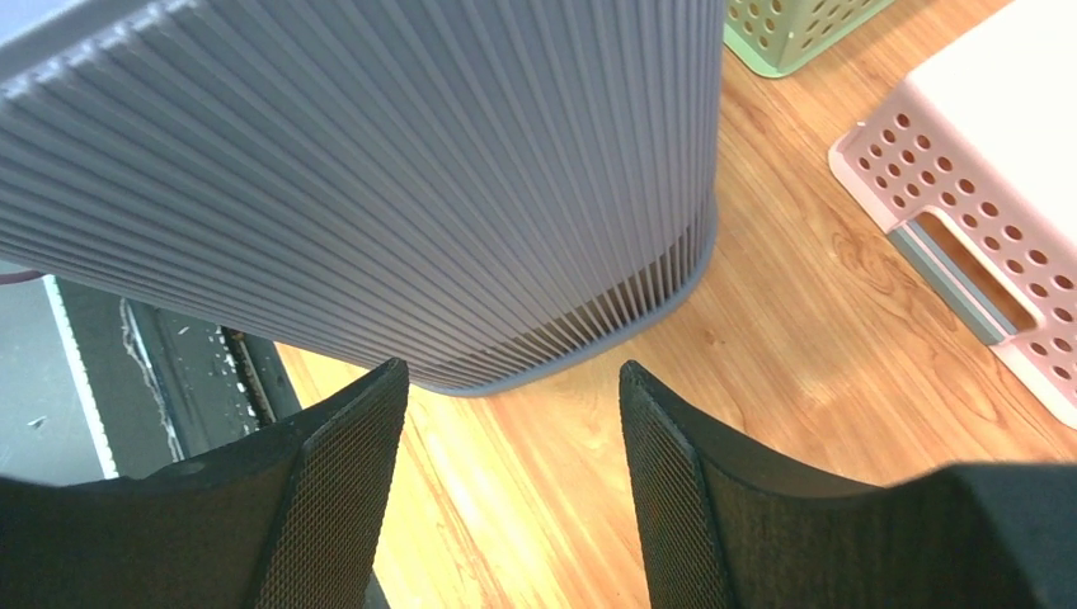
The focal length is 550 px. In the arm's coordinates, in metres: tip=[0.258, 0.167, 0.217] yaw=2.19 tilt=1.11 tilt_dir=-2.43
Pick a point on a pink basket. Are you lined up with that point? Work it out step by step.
Pink basket: pixel (959, 155)
Going straight down, the gripper lands at: (584, 404)
Error right in the picture ≈ 0.187 m
Error up in the picture ≈ 0.111 m
Picture right, in the arm's axes = (cos(yaw), sin(yaw)) = (cos(2.19), sin(2.19)) = (-0.580, 0.814)
Picture up, in the arm's axes = (-sin(yaw), cos(yaw)) = (-0.814, -0.580)
Move = error right × picture right + error up × picture up = 0.187 × (-0.580, 0.814) + 0.111 × (-0.814, -0.580) = (-0.199, 0.088) m
Goal = tip + move = (0.258, 0.167) + (-0.199, 0.088) = (0.059, 0.255) m
Distance to move = √((-0.199)² + 0.088²) = 0.218 m
Lined up (within 0.02 m)? 0.218 ≥ 0.02, so no
